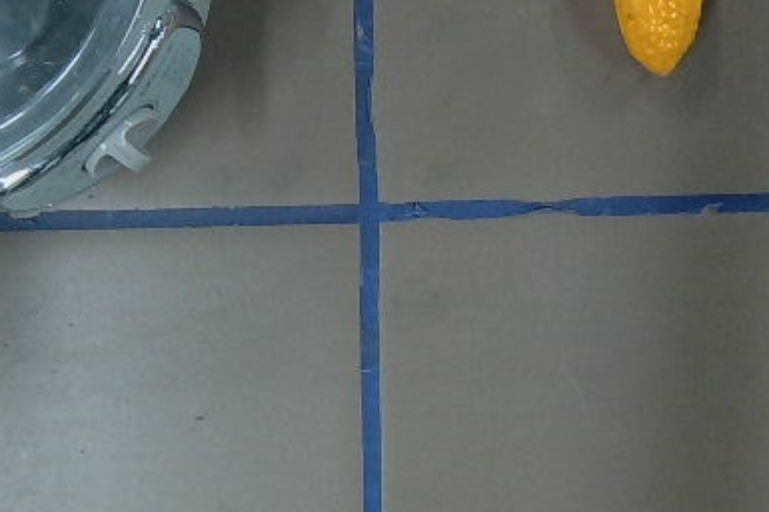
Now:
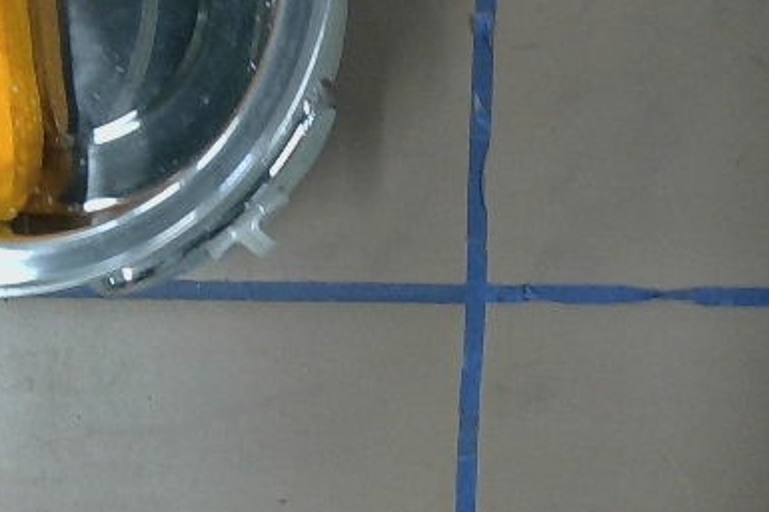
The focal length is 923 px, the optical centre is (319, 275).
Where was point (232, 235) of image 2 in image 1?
[101, 146]
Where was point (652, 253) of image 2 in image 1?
[532, 167]
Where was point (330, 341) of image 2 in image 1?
[234, 263]
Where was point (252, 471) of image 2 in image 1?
[168, 390]
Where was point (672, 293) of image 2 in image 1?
[553, 205]
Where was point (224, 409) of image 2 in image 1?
[139, 332]
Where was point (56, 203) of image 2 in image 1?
out of view
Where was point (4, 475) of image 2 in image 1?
out of view
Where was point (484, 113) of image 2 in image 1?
[366, 41]
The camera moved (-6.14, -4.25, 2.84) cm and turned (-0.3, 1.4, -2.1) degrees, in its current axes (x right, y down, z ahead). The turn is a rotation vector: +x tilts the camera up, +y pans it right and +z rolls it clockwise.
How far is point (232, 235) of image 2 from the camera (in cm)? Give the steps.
Same point in image 1: (101, 146)
Lens distortion: small
Corrected for the turn = (101, 146) rotated by (0.3, -1.4, 2.1) degrees = (82, 132)
Shift in x = 82 - 232 = -150 px
Pixels from centre = 82 - 319 = -237 px
Depth = (focal length * move right - pixels from centre * move ahead) / shift = (923 * (-6.14) - (-237) * 2.84) / (-150) = (-5667.22 - (-673.08)) / (-150) = -4994.14 / (-150) = 33.3 cm
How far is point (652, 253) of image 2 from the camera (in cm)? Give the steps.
Same point in image 1: (532, 167)
Lens distortion: small
Corrected for the turn = (532, 167) rotated by (0.3, -1.4, 2.1) degrees = (512, 170)
Shift in x = 512 - 652 = -140 px
Pixels from centre = 512 - 319 = 193 px
Depth = (focal length * move right - pixels from centre * move ahead) / shift = (923 * (-6.14) - 193 * 2.84) / (-140) = (-5667.22 - 548.12) / (-140) = -6215.34 / (-140) = 44.4 cm
